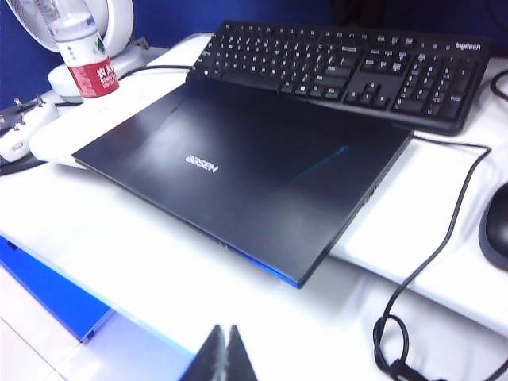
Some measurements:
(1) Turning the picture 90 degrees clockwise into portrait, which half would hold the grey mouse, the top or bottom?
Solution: bottom
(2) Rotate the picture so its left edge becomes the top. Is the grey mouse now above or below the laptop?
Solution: below
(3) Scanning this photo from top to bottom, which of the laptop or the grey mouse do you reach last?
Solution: the grey mouse
